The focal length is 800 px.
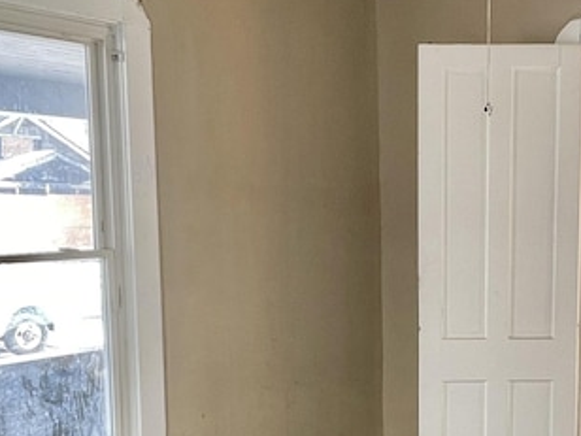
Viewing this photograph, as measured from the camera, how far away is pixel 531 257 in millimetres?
3488

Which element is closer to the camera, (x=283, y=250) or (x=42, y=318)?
(x=42, y=318)

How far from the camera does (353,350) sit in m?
4.18

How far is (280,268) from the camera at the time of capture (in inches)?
150

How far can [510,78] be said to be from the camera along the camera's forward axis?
138 inches

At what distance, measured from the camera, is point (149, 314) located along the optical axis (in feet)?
10.7

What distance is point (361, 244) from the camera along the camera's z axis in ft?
13.8

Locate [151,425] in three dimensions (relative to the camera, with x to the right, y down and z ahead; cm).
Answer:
(-56, 84, 328)

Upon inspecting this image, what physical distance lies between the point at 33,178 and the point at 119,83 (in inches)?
19.3

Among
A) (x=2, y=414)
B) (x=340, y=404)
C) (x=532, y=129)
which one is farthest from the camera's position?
(x=340, y=404)

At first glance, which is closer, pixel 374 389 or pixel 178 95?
pixel 178 95

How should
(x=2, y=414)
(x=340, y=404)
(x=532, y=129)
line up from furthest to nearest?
(x=340, y=404) > (x=532, y=129) > (x=2, y=414)

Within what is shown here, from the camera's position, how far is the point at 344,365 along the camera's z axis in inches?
163

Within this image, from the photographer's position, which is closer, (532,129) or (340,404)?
(532,129)

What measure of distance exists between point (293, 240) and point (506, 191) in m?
1.04

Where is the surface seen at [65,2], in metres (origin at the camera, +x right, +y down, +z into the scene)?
(-0.78, -0.75, 3.07)

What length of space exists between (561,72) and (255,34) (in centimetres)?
136

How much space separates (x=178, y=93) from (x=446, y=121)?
115 cm

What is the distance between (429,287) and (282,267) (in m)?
0.71

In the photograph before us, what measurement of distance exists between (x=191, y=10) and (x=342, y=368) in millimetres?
1863

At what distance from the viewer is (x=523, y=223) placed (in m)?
3.50

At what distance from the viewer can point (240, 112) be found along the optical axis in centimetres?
365

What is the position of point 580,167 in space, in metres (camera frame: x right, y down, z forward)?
(1.27, -0.23, 3.43)
